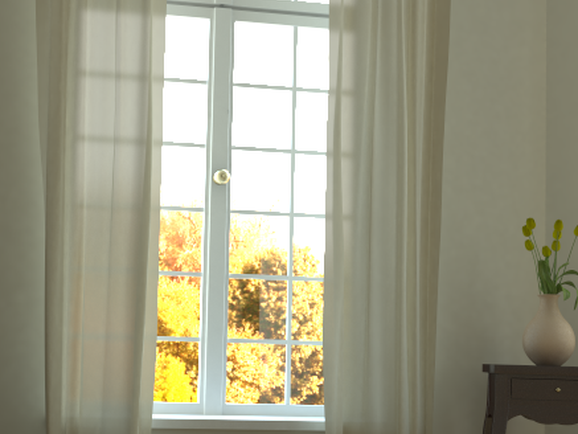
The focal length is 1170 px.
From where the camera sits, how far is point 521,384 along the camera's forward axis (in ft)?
15.8

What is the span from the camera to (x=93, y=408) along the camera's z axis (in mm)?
4539

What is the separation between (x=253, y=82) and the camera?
5385 mm

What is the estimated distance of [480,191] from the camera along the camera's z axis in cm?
530

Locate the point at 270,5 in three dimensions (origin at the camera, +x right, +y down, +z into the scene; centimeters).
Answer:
(-9, -96, 543)

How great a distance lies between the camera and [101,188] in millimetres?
4642

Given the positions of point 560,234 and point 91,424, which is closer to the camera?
point 91,424

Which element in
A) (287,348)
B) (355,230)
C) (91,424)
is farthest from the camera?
(287,348)

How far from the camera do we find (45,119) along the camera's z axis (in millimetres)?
4595

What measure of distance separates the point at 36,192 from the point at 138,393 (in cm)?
94

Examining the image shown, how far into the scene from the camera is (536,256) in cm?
501

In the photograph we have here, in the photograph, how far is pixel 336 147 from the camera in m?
4.94

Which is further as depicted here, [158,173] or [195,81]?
[195,81]

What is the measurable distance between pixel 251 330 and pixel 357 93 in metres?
1.15

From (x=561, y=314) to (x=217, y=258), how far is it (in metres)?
1.54

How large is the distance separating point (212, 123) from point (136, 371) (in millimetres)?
1305

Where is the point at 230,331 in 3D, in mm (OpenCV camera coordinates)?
(-260, 512, 5231)

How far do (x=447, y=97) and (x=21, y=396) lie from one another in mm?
2269

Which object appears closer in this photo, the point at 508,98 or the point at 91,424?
the point at 91,424

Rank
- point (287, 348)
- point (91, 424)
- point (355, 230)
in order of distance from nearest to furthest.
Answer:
point (91, 424), point (355, 230), point (287, 348)

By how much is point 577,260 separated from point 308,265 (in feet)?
3.85

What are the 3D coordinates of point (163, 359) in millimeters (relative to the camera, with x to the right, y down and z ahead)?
(-553, 627, 5127)

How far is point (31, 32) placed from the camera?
4.79m
